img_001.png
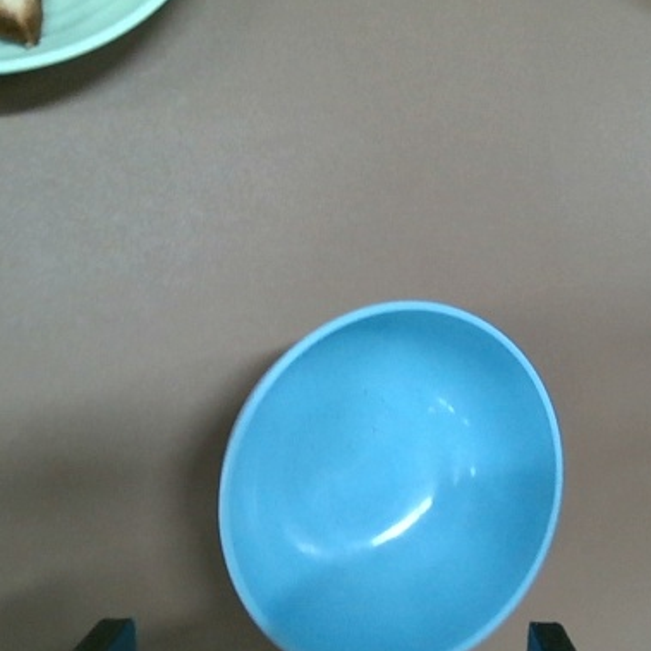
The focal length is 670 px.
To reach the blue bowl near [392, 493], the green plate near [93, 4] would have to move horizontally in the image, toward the right.
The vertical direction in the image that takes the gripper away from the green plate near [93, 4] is down.
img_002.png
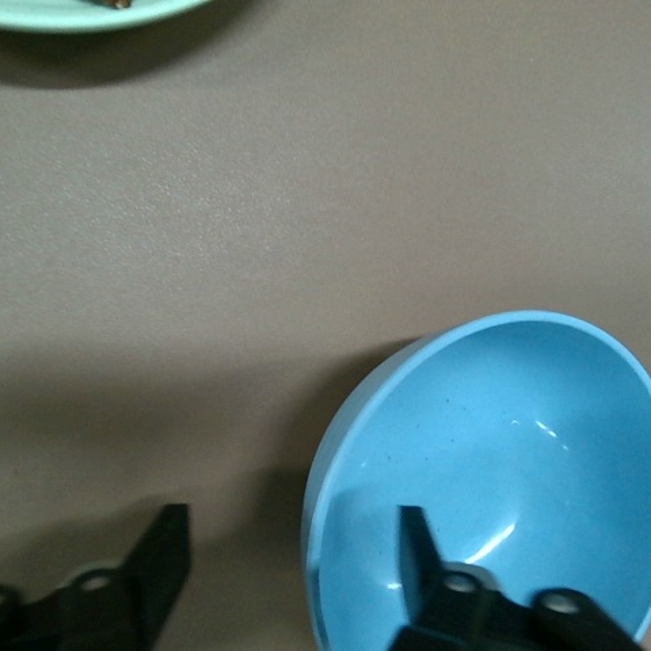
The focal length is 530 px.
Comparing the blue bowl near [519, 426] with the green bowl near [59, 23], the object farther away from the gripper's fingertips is the green bowl.
